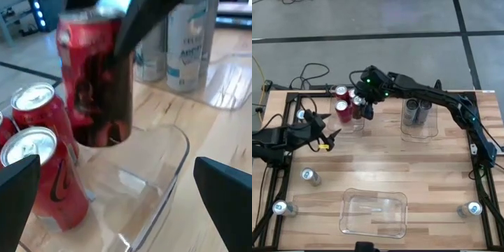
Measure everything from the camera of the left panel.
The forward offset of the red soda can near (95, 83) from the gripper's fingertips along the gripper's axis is 8.1 cm.
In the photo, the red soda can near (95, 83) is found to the left of the gripper.
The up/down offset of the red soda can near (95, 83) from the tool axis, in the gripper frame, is 2.8 cm up.
